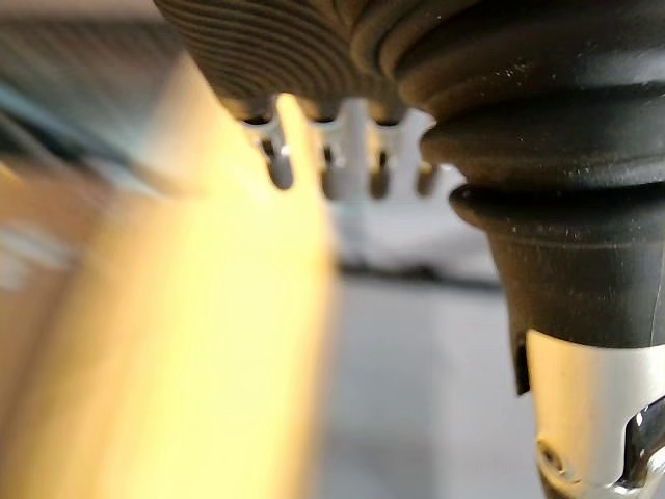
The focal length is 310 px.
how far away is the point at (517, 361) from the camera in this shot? 7.2 cm
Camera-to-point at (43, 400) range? 16.4 cm
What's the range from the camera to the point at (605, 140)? 4.4 cm
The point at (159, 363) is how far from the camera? 16.6 cm
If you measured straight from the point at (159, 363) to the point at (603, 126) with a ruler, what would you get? 19.4 cm
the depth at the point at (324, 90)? 9.6 cm
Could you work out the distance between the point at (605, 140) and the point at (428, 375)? 67.0 cm
